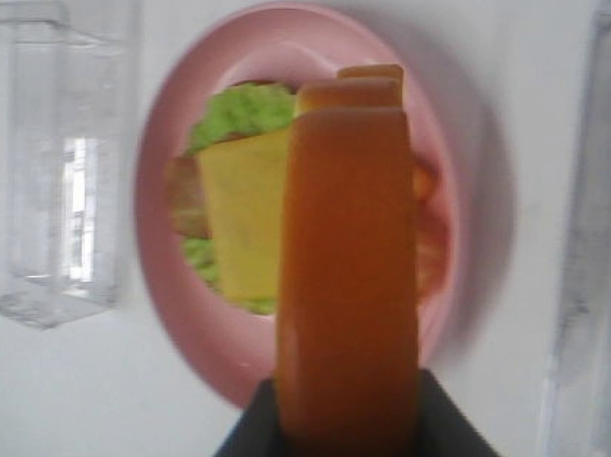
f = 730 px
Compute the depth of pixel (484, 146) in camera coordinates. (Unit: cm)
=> 32.7cm
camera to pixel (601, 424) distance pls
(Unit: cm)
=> 30.0cm
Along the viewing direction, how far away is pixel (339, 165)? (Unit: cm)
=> 9.6cm
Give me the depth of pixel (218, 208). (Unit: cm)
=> 37.2cm
